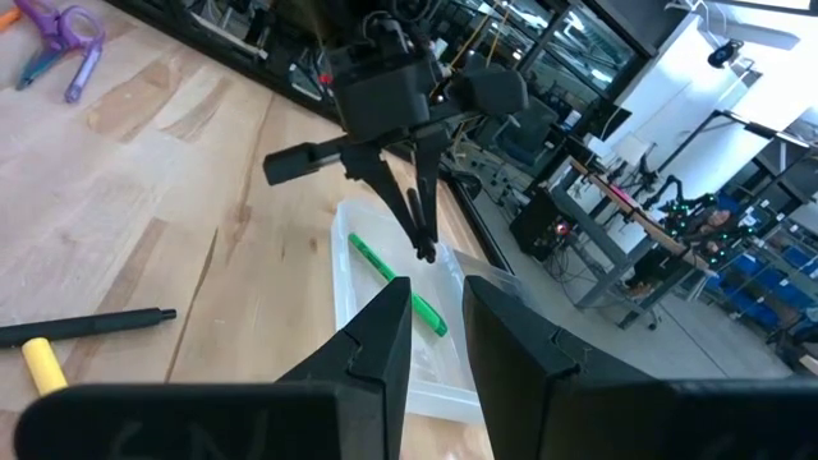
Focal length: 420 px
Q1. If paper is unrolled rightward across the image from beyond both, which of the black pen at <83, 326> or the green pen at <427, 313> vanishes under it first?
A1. the black pen

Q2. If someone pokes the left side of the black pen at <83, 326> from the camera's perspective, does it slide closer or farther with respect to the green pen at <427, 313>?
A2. closer

